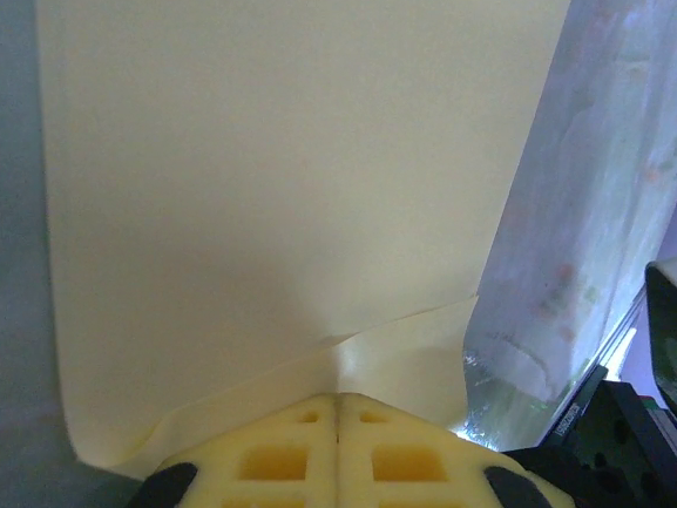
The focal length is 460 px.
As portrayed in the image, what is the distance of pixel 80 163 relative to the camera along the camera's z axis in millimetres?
44

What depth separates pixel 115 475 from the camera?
60mm

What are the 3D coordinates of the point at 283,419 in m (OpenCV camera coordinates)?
(-0.009, 0.028, 0.079)

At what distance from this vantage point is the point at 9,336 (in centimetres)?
4.5

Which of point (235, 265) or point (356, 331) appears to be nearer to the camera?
point (235, 265)

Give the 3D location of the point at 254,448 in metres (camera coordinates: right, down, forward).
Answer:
(-0.013, 0.030, 0.071)

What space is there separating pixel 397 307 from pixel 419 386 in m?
0.032

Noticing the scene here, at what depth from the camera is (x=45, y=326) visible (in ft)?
0.153

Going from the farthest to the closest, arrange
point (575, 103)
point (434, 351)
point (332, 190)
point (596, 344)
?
point (596, 344) > point (575, 103) > point (434, 351) > point (332, 190)

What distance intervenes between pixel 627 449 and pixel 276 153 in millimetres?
129

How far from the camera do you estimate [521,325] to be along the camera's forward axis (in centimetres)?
18.4

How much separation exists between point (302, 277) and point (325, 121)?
0.081ft

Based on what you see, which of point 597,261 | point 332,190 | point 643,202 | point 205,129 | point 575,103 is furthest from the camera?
point 643,202

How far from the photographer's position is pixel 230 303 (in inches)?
2.57

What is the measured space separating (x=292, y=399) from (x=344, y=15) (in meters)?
0.063

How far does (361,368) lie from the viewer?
9.8cm

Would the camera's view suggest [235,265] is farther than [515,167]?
No

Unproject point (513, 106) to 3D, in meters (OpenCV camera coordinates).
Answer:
(0.042, -0.035, 0.110)

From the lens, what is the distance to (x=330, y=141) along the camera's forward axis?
69mm

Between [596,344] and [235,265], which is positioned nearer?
[235,265]

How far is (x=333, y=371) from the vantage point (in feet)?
0.296

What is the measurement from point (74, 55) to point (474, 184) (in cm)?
8.8

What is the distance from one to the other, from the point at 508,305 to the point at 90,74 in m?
0.151
